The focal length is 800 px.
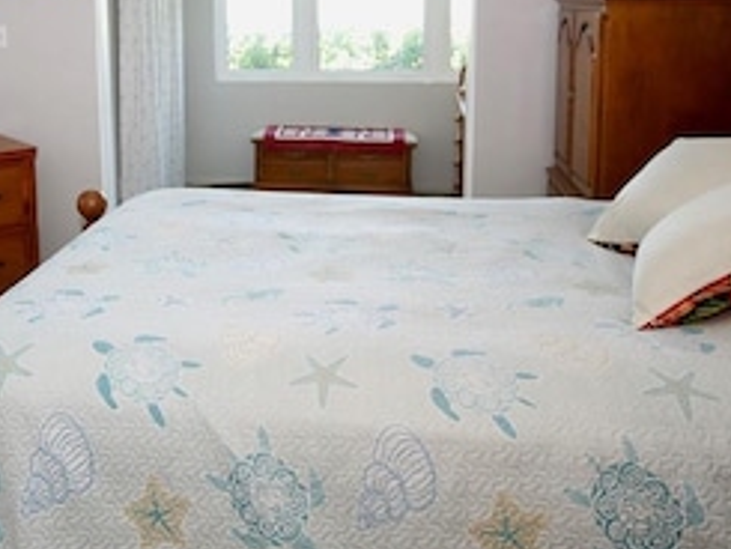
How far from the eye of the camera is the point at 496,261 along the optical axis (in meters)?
2.12

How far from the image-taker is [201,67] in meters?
5.75

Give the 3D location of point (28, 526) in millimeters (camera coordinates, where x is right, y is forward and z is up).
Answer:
(-590, 1403, -430)

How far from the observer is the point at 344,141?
5.43m

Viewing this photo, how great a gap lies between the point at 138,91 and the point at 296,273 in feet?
9.87

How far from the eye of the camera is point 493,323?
5.56ft

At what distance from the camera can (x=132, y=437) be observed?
1404 millimetres

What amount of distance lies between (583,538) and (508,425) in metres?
0.19

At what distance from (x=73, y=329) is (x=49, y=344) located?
0.23 feet

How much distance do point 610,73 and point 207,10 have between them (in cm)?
366

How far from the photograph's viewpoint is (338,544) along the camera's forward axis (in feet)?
4.66

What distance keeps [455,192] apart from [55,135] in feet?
9.72

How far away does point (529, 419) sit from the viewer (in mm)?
1434

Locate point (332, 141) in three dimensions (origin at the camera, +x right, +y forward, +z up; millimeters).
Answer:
(-241, 5427, 923)

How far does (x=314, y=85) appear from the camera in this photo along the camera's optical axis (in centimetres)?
576

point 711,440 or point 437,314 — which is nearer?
point 711,440

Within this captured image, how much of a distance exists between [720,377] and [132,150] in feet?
12.2

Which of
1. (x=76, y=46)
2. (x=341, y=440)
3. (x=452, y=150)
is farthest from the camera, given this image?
(x=452, y=150)

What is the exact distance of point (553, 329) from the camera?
1.68 metres

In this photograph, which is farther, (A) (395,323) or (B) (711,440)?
(A) (395,323)

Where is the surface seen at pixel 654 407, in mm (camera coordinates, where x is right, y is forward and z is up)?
(452, 1457, -197)

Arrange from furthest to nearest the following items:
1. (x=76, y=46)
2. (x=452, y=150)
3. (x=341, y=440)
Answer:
(x=452, y=150) → (x=76, y=46) → (x=341, y=440)

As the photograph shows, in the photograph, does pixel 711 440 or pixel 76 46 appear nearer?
pixel 711 440
